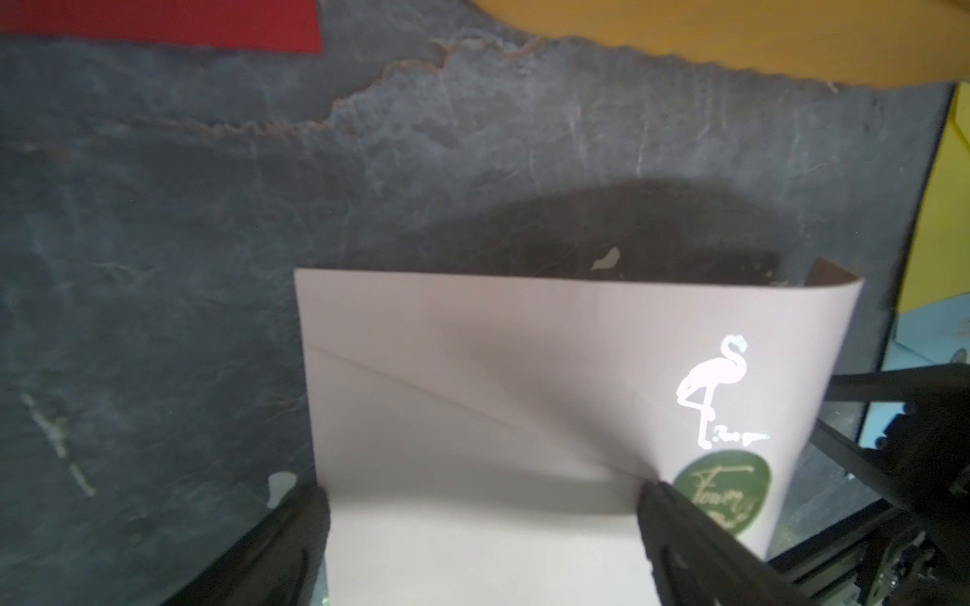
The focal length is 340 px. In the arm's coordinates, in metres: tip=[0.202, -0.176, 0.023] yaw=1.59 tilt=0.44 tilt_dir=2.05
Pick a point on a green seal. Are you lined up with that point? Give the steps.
Green seal: pixel (725, 481)
Going straight down, the gripper lands at: (475, 484)
Offset right in the picture ≈ 0.078 m
Offset up in the picture ≈ -0.006 m
Picture right, in the arm's axes = (cos(yaw), sin(yaw)) = (cos(1.59), sin(1.59)) = (-0.019, 1.000)
Picture up, in the arm's axes = (-sin(yaw), cos(yaw)) = (-1.000, -0.019)
Move = offset right · picture right + offset up · picture up = 0.078 · (-0.019, 1.000) + (-0.006) · (-1.000, -0.019) = (0.005, 0.078) m
Goal = tip + move = (0.202, -0.176) + (0.005, 0.078) = (0.207, -0.098) m
Distance to move = √(0.005² + 0.078²) = 0.078 m
Lined up (within 0.02 m)? 0.078 ≥ 0.02, so no
